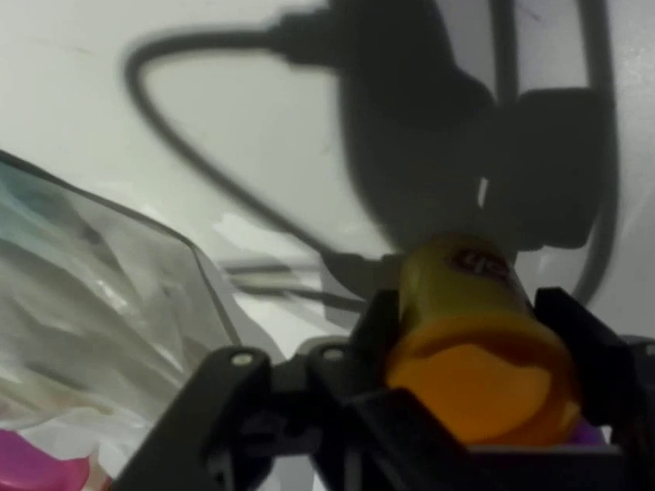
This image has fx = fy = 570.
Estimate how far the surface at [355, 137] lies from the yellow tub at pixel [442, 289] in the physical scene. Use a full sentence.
A string stretched from the yellow tub at pixel [442, 289] to the surface at [355, 137] would measure 0.06 m.
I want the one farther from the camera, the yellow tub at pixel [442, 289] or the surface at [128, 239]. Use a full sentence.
In this photo, of the yellow tub at pixel [442, 289] and the surface at [128, 239], the more distant one is the surface at [128, 239].
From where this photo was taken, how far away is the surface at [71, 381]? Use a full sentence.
The camera's distance to the surface at [71, 381] comes out to 0.16 m.
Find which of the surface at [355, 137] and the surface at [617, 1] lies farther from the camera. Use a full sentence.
Checking the surface at [355, 137] against the surface at [617, 1], the farther from the camera turns out to be the surface at [355, 137].
